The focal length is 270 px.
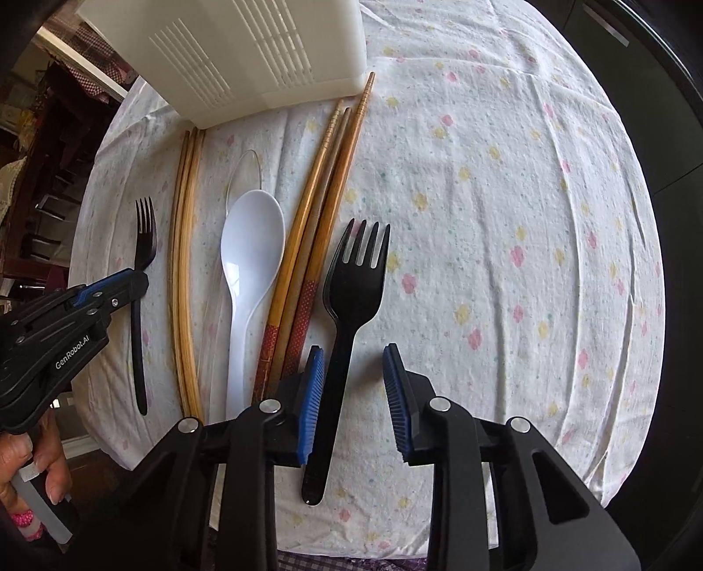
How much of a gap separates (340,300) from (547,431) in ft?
0.465

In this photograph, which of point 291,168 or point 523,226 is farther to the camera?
point 291,168

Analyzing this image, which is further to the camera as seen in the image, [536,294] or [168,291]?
[168,291]

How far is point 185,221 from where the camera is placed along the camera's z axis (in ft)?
0.505

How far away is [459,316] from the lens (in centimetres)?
12.5

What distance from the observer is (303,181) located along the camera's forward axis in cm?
14.4

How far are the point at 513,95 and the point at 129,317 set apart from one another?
1.091 ft

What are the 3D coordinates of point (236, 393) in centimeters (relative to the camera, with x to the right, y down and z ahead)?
(-6.6, 6.0, 13.9)

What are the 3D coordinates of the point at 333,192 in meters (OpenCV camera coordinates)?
(-0.009, -0.052, 0.137)

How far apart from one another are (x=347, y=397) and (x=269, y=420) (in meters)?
0.067

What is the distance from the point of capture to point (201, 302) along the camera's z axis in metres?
0.150

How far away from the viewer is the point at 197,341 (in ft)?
0.488

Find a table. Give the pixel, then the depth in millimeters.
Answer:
(505, 185), 125 millimeters

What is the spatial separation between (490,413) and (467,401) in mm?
16

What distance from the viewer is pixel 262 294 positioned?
0.141 meters

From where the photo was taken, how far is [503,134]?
0.418 ft

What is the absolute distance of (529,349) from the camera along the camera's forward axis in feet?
0.382

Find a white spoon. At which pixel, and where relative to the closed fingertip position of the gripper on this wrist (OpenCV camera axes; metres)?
(248,264), offset (-0.057, -0.051, 0.013)
